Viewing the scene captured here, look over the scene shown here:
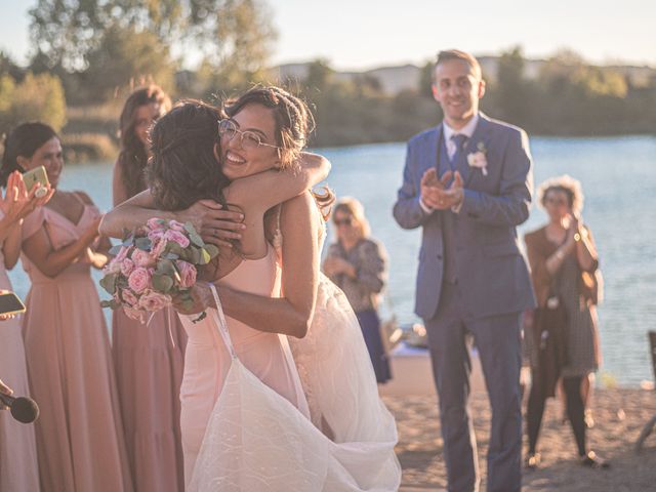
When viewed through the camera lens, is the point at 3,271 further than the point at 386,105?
No

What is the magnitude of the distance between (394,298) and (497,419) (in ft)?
39.1

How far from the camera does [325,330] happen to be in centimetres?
316

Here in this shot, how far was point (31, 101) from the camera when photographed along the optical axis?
20609 millimetres

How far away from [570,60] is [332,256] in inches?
1989

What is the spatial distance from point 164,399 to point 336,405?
1.45 metres

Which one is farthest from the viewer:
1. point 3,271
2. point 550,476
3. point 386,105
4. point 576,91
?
point 576,91

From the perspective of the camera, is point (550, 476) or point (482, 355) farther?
point (550, 476)

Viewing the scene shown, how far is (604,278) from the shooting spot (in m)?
18.8

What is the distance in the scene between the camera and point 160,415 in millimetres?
4336

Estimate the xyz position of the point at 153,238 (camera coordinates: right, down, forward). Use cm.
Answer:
(-46, -2, 262)

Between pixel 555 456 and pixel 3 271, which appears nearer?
pixel 3 271

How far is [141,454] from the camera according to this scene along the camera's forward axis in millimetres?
4336

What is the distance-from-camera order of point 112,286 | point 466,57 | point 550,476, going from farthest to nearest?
1. point 550,476
2. point 466,57
3. point 112,286

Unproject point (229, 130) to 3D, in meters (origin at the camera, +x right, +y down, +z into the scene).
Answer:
(-0.27, -0.32, 2.75)

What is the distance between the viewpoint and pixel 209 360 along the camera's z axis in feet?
9.53

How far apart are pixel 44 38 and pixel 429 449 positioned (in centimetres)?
2664

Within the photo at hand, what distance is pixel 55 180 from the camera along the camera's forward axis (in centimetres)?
438

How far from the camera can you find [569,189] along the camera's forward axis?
6.06 meters

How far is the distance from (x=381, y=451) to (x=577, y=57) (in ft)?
179

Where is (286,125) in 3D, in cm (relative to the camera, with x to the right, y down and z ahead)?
(-12, -34, 281)

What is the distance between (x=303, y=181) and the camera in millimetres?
2854

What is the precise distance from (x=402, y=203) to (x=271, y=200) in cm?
201
